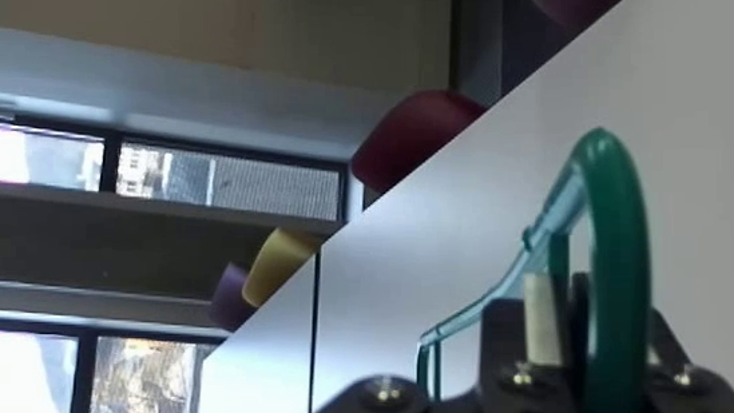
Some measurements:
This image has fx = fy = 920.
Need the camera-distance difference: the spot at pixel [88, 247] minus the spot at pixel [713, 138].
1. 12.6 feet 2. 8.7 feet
2
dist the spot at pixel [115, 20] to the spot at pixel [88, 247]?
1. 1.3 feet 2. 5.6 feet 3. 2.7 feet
3
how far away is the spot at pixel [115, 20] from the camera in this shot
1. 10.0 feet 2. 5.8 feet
1
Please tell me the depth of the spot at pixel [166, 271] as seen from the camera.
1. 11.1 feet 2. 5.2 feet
1
